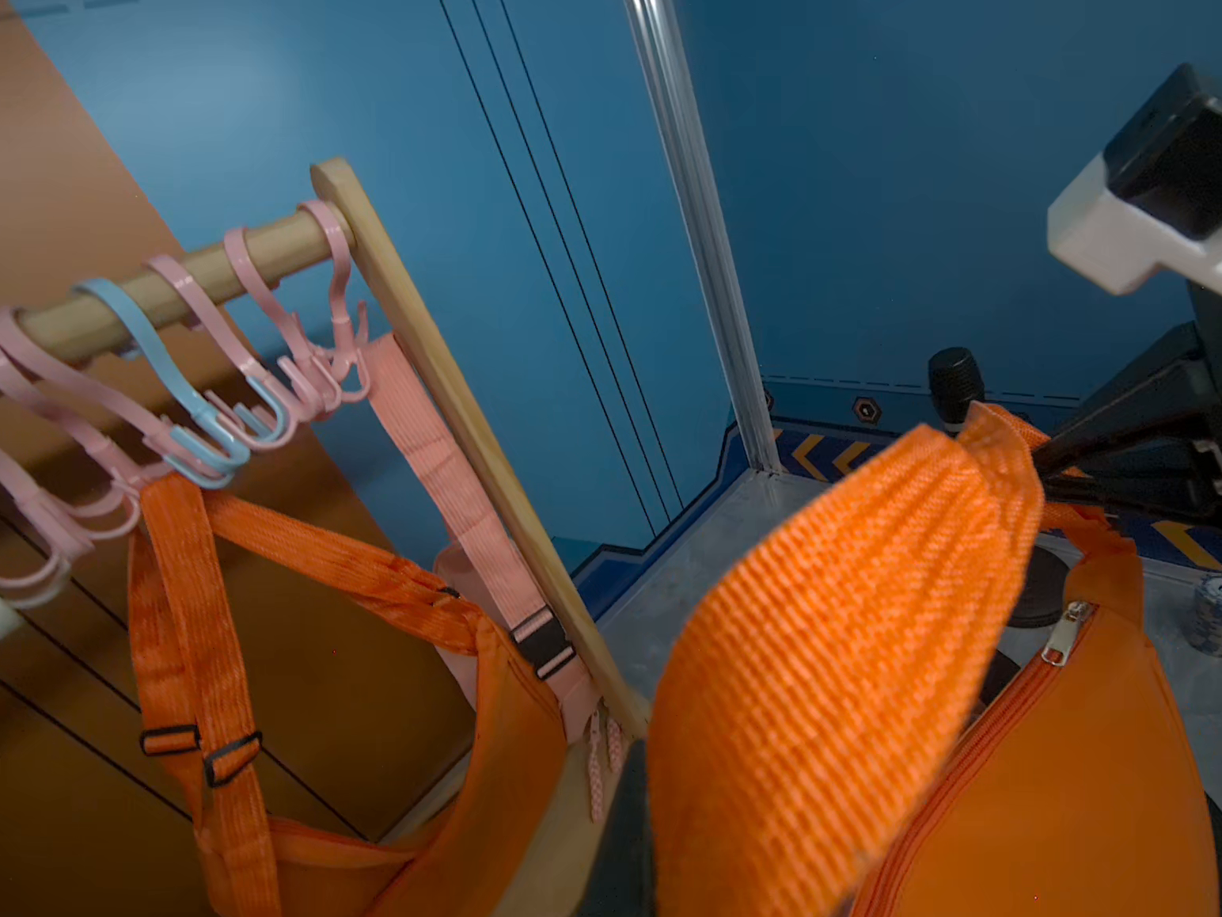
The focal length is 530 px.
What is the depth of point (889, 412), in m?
0.79
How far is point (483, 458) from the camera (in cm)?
40.9
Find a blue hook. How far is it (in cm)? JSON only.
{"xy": [102, 288], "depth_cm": 27.0}
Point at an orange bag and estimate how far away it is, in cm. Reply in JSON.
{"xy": [313, 888], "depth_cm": 40.4}
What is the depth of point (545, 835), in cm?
56.0
